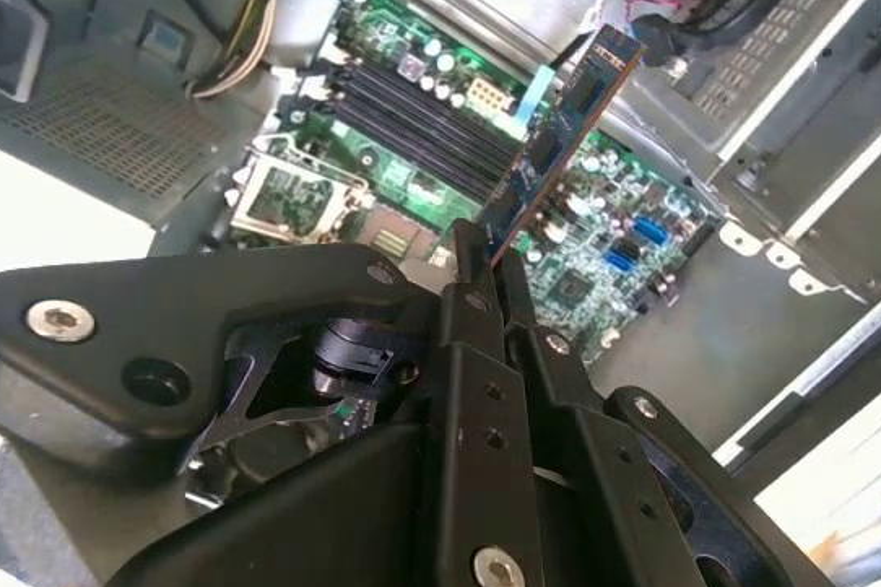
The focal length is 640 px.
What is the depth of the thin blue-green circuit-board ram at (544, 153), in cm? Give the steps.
Actual size ≈ 5.4 cm
Edges: (488, 235), (626, 36)
Size in the image = √((626 − 488)² + (235 − 36)²) = 242 px
Distance from the camera = focal length × actual size / size in the image = 640 × 5.4 / 242 = 14.3 cm
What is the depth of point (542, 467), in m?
0.099
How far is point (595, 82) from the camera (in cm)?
14.0
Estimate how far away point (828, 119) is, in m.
0.347
